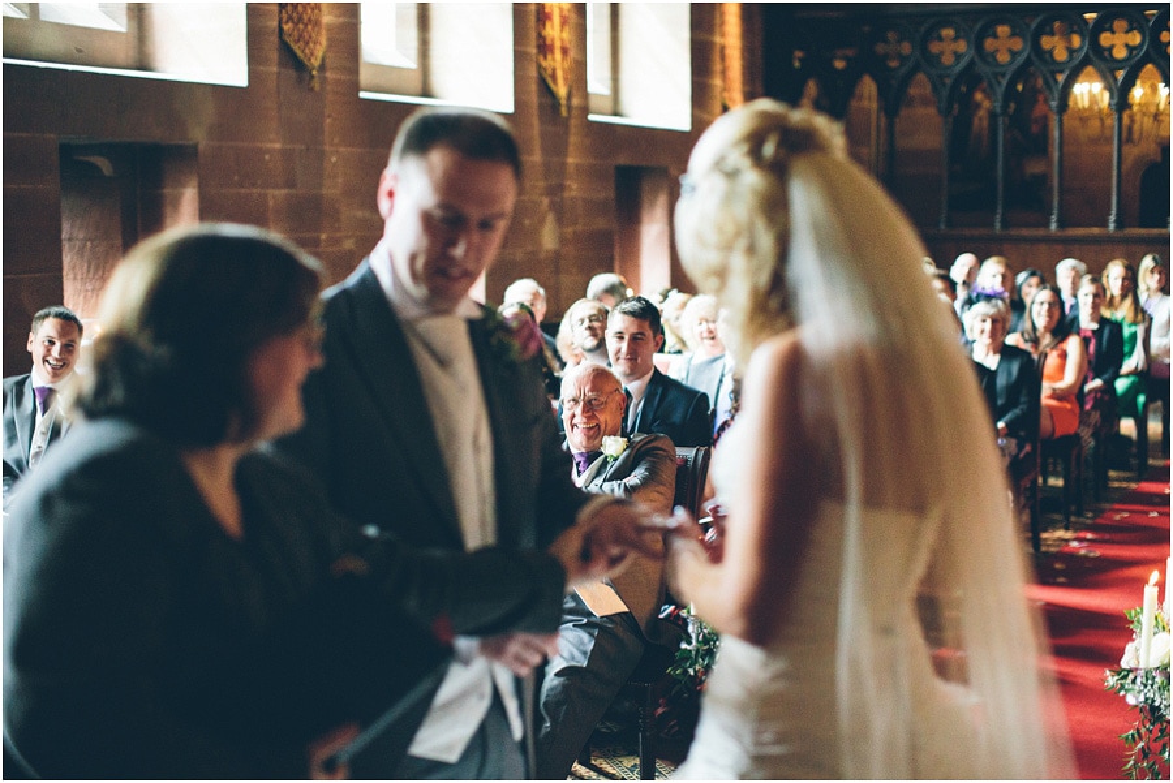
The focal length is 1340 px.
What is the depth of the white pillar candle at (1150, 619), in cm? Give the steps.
Edge pixels: (1153, 571), (1144, 668)
Real size ≈ 25.1 cm
Size in pixels = √((1153 − 1144)² + (668 − 571)²) = 97 px
Distance from the camera = focal length × real size ÷ size in pixels = 1340 × 25.1 ÷ 97 = 346.7 cm
